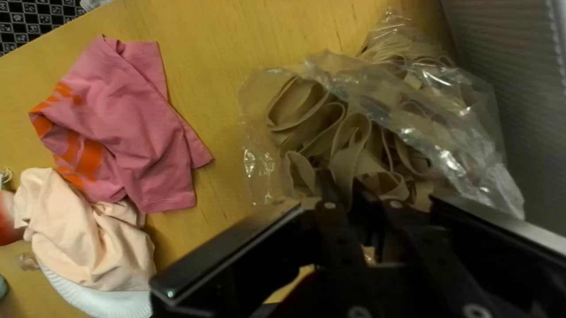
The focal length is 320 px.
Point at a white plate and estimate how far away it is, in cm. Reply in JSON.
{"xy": [103, 304], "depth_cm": 56.1}
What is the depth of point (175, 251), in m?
0.487
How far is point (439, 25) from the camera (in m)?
0.305
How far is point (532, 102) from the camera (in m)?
0.213
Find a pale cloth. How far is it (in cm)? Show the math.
Position in the image: (91, 244)
Endpoints: (64, 277), (97, 202)
Apparent span = √((97 - 64)² + (277 - 202)²) = 82 px
True span ≈ 10.5 cm
Depth = focal length × true span / apparent span = 320 × 10.5 / 82 = 41.0 cm
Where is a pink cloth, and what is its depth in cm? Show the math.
Position in the image: (128, 149)
Endpoints: (80, 55), (157, 211)
Apparent span = √((157 - 80)² + (211 - 55)²) = 174 px
True span ≈ 20.8 cm
Depth = focal length × true span / apparent span = 320 × 20.8 / 174 = 38.3 cm
